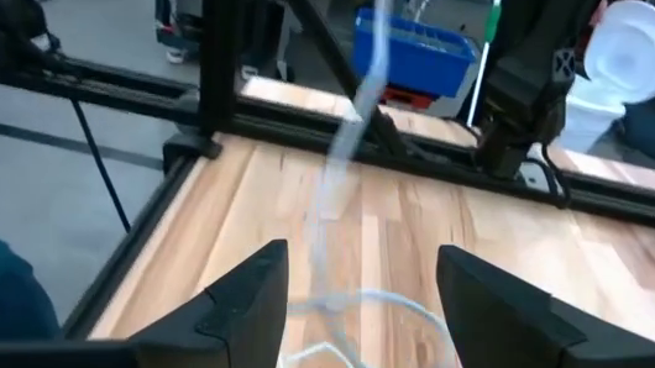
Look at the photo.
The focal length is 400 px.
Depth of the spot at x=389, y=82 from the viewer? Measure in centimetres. 184.5 cm, roughly.
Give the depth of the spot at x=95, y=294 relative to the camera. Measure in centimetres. Looks like 28.4 cm.
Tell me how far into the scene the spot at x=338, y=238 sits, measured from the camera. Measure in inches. The spot at x=338, y=238 sits about 15.1 in away.
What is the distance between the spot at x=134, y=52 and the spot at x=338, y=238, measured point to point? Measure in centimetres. That's roughly 229.1 cm.
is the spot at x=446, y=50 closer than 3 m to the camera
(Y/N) Y.
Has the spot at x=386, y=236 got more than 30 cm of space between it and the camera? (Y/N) Y.
